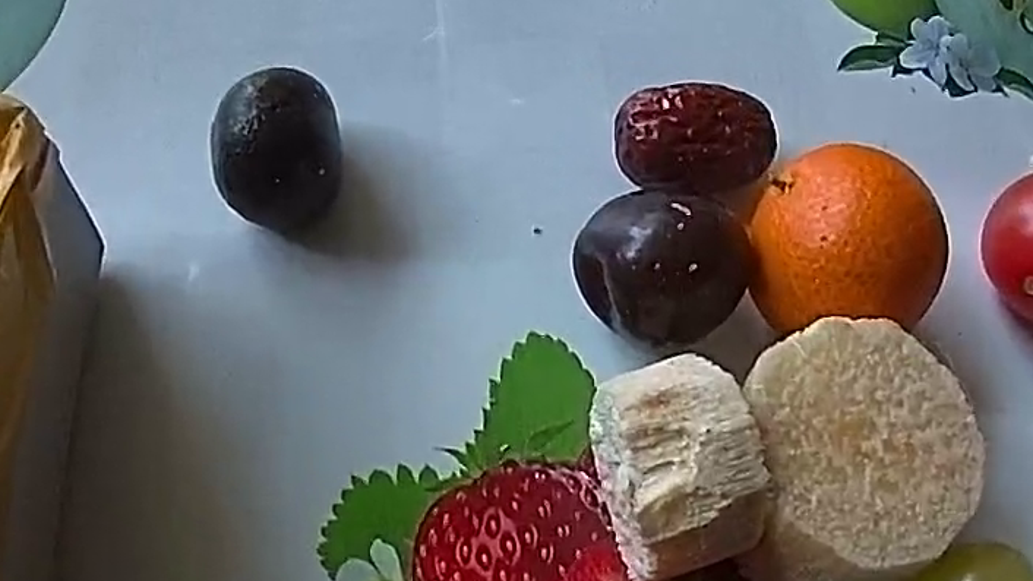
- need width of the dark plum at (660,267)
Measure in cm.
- Roughly 2.6 centimetres.
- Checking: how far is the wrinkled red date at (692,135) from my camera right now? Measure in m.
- That's 0.150 metres.
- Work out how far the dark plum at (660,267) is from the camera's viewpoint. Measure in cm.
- 13.3 centimetres, roughly.
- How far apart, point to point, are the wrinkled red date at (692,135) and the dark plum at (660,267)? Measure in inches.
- It's about 1.3 inches.
